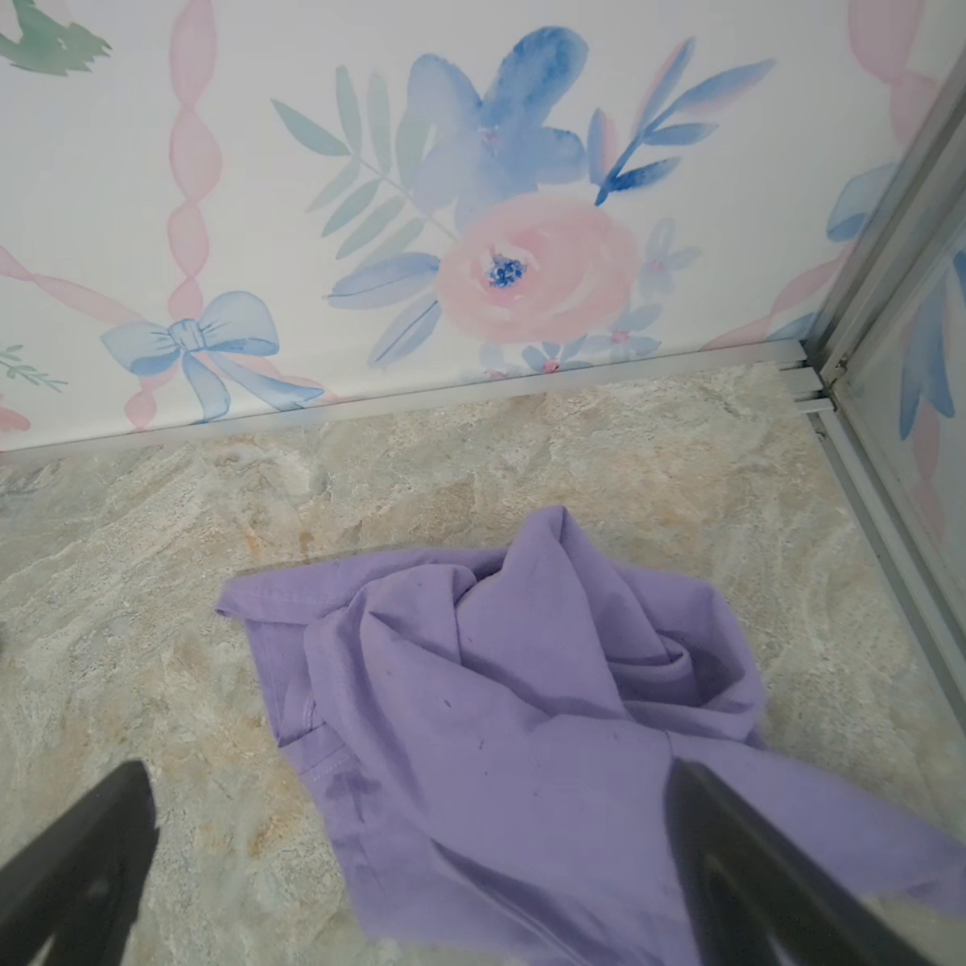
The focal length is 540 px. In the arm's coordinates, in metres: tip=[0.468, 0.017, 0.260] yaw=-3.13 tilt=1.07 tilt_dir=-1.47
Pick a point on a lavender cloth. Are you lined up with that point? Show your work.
Lavender cloth: at (491, 692)
Going straight down, the gripper lands at: (472, 841)
Offset right in the picture ≈ 0.014 m
Offset up in the picture ≈ 0.055 m
Picture right, in the arm's axes = (cos(yaw), sin(yaw)) = (cos(-3.13), sin(-3.13)) = (-1.000, -0.012)
Picture up, in the arm's axes = (-sin(yaw), cos(yaw)) = (0.012, -1.000)
Move = offset right * picture right + offset up * picture up = 0.014 * (-1.000, -0.012) + 0.055 * (0.012, -1.000) = (-0.013, -0.055) m
New position = tip + move = (0.468, 0.017) + (-0.013, -0.055) = (0.455, -0.038) m
Distance to move = sqrt((-0.013)^2 + (-0.055)^2) = 0.057 m
Lined up (within 0.02 m)? 0.057 >= 0.02, so no
